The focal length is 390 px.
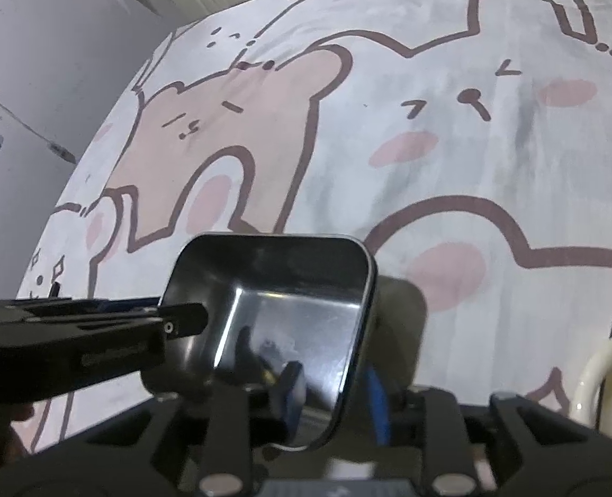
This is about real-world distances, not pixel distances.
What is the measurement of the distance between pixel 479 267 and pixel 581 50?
0.23 metres

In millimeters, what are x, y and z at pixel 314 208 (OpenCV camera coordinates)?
(6, -29, 279)

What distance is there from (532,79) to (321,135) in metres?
0.18

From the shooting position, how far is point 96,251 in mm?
394

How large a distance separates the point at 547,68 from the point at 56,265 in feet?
1.86

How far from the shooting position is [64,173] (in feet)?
2.61

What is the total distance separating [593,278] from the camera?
6.80 inches

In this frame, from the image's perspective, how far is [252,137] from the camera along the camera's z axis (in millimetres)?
353

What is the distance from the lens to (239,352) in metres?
0.22

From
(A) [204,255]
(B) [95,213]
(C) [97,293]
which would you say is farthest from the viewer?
(B) [95,213]

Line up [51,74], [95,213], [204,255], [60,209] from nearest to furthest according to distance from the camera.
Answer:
[204,255] < [95,213] < [60,209] < [51,74]

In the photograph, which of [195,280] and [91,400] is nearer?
[195,280]

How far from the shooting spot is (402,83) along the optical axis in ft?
1.00

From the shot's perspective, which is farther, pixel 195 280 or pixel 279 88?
pixel 279 88

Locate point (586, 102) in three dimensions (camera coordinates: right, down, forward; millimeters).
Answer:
(201, -113, 221)

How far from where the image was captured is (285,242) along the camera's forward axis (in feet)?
0.65

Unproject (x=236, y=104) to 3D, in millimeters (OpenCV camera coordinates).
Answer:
(-75, -153, 395)

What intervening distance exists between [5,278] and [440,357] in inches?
34.48

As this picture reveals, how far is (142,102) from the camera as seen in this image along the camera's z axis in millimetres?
529

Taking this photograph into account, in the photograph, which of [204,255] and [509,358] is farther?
[204,255]

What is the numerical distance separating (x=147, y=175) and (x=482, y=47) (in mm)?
360

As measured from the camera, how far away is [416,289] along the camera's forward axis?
21.9 cm

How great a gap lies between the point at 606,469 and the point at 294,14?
21.40 inches
